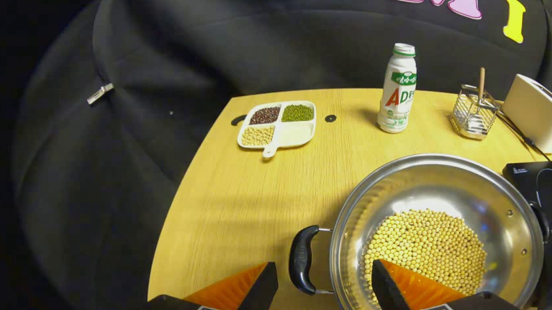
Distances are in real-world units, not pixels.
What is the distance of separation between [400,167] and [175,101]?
741 mm

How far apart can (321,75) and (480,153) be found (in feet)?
1.709

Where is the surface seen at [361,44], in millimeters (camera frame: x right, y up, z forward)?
(236, 395, 521)

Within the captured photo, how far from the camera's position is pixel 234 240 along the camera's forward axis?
0.955 feet

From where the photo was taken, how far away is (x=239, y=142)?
0.447m

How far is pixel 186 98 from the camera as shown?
2.234ft

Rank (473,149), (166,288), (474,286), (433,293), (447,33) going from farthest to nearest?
(447,33) > (473,149) > (166,288) > (474,286) > (433,293)

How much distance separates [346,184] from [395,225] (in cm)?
11.1

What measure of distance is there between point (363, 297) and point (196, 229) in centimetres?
27.9

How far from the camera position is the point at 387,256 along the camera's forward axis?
21.4 cm

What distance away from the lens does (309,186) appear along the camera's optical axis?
0.338 metres

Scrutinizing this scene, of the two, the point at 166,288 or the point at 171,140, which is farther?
the point at 171,140

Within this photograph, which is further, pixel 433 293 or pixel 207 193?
pixel 207 193

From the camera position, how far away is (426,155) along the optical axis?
0.751 ft

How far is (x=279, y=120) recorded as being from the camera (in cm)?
47.1

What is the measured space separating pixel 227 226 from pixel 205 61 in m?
0.558

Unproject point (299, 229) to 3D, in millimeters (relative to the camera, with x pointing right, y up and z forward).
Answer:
(31, -121, 283)

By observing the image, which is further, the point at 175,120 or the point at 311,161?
the point at 175,120

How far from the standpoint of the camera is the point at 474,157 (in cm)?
27.7

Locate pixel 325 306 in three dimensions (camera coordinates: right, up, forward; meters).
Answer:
(0.048, -0.211, 0.188)

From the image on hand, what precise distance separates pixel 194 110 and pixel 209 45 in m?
0.279

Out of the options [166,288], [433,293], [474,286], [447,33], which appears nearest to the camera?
[433,293]

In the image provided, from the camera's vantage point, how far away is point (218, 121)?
0.568m
